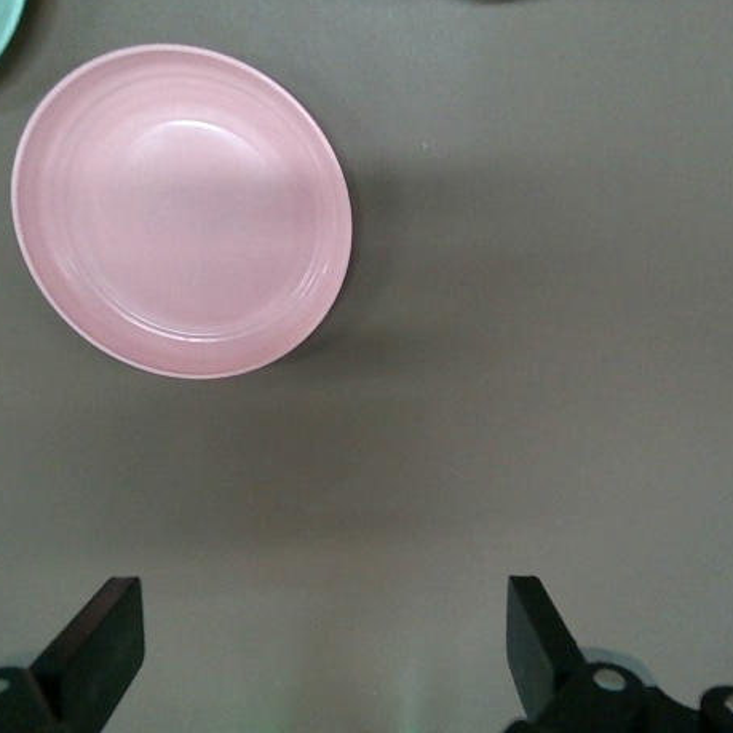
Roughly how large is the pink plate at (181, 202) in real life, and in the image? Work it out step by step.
Physical span ≈ 19.7 cm
Edge pixels: (13, 211), (348, 211)
Span in pixels = 348 - 13 = 335 px
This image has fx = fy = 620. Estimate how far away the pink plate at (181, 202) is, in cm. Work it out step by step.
Distance = focal length × physical span / span in pixels = 620 × 19.7 / 335 = 36.5 cm
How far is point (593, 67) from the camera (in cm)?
36.4
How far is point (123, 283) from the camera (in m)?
0.399
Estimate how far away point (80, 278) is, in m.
0.389
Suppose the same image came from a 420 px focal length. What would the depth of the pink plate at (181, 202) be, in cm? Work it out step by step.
Distance = focal length × physical span / span in pixels = 420 × 19.7 / 335 = 24.7 cm
